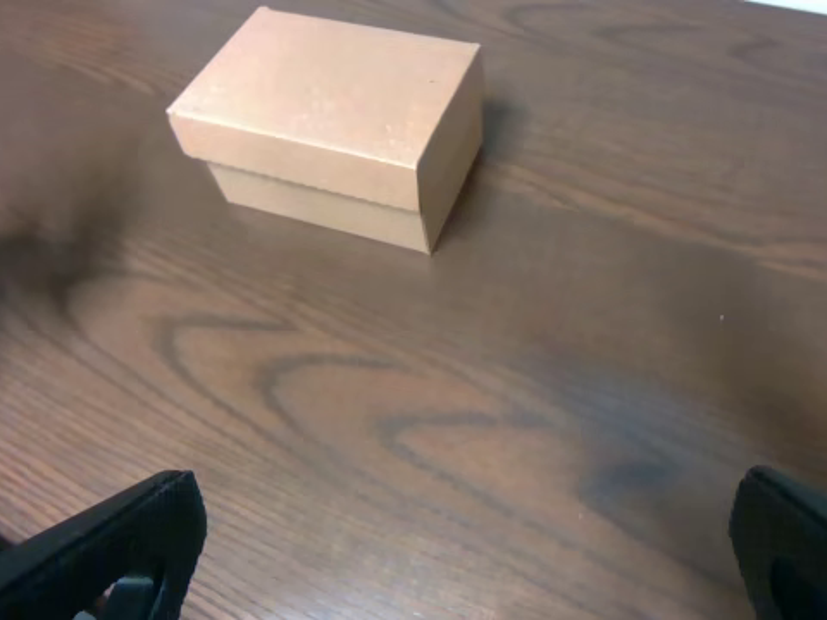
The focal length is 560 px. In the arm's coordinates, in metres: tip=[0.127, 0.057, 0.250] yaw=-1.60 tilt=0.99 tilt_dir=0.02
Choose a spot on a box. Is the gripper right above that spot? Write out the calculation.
Box: at (328, 111)
Going straight down, the gripper lands at: (493, 612)
Offset right in the picture ≈ -0.108 m
Offset up in the picture ≈ 0.301 m
Picture right, in the arm's axes = (cos(yaw), sin(yaw)) = (cos(-1.60), sin(-1.60)) = (-0.029, -1.000)
Picture up, in the arm's axes = (-sin(yaw), cos(yaw)) = (1.000, -0.029)
Move = offset right · picture right + offset up · picture up = -0.108 · (-0.029, -1.000) + 0.301 · (1.000, -0.029) = (0.304, 0.099) m
Target = tip + move = (0.127, 0.057) + (0.304, 0.099) = (0.431, 0.156) m
Length of the move = √(0.304² + 0.099²) = 0.320 m
Lined up (within 0.02 m)? 0.320 ≥ 0.02, so no
